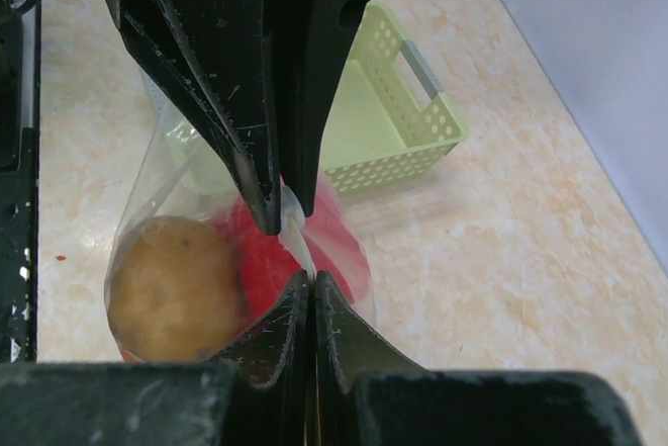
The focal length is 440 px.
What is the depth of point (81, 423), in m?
0.031
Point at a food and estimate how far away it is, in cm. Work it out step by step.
Position in the image: (175, 300)
Opposite edges: (108, 289), (237, 289)
Size in the image = 237 - 108 = 129 px
Real size: about 6.3 cm
Distance from the camera = focal length * real size / size in the image = 440 * 6.3 / 129 = 21.5 cm
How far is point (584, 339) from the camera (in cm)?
47.7
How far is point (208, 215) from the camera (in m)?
0.229
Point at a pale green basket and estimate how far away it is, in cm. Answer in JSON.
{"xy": [389, 138], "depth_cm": 53.1}
